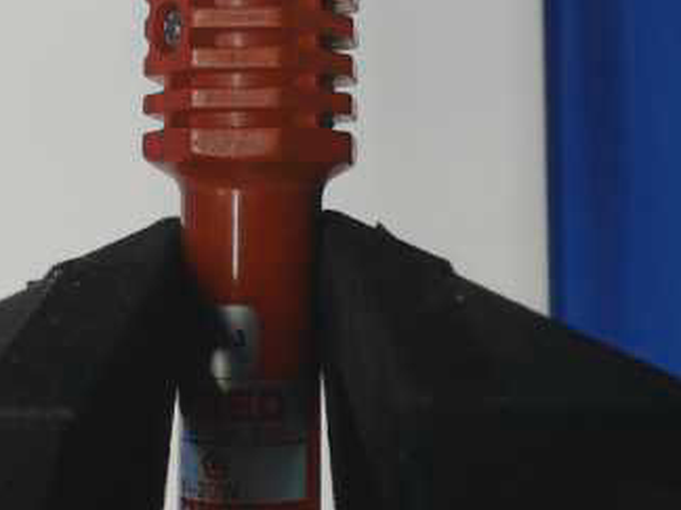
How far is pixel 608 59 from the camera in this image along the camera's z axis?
0.34 metres

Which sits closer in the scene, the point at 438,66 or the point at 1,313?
the point at 1,313

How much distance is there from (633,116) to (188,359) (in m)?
0.22

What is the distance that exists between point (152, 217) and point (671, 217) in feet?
0.45

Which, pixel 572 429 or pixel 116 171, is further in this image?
pixel 116 171

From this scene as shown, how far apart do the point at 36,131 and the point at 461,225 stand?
106mm

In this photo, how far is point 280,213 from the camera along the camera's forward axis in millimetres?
150

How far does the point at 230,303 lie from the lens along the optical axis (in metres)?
0.15

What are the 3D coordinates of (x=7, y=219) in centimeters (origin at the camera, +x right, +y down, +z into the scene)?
(-7.5, -0.8, 30.2)

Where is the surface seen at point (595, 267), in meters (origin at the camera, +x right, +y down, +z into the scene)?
(0.065, 0.003, 0.353)

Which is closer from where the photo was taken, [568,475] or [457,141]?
[568,475]

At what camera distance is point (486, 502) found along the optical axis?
7.8cm

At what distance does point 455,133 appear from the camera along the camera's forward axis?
33.4cm

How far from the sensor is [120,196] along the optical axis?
1.016ft

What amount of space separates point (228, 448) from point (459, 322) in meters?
0.05

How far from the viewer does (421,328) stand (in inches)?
4.15

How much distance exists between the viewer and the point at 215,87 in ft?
0.48

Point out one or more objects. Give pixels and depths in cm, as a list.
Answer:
- handle (249, 290): 14.9 cm
